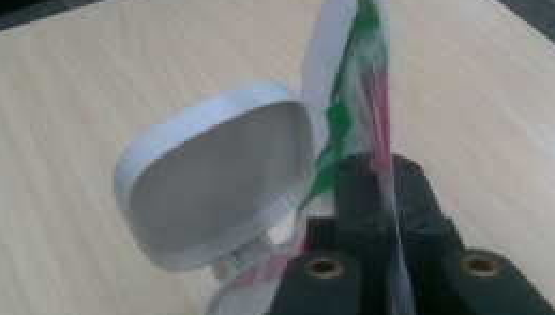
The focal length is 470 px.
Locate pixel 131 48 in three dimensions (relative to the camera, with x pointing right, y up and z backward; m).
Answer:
(-0.125, 0.095, -0.423)

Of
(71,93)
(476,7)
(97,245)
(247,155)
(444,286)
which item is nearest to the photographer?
(444,286)

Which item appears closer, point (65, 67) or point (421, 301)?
point (421, 301)

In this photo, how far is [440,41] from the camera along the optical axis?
16.92 inches

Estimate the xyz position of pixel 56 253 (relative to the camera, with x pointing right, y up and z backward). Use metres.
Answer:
(-0.139, -0.062, -0.313)

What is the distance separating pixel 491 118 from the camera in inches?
14.77

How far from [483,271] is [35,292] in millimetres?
299

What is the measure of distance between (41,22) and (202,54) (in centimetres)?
15.3

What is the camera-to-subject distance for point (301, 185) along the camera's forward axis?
0.665 feet

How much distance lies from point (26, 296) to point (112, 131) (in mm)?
129

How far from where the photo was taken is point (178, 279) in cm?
30.1

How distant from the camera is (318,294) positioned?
6.4 centimetres

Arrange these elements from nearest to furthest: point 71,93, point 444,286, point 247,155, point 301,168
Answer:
point 444,286, point 247,155, point 301,168, point 71,93

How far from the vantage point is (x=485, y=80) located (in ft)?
1.313

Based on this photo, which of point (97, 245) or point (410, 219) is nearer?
point (410, 219)

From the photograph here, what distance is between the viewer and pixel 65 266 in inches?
12.13

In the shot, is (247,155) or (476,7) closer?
(247,155)

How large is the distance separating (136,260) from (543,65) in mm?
386

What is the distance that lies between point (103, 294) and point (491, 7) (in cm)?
43.7

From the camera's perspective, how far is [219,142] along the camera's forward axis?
15.2 cm

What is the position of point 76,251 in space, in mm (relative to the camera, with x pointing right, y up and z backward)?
(-127, -60, -314)

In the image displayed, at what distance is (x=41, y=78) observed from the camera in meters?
0.403

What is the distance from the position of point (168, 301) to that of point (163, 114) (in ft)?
0.493
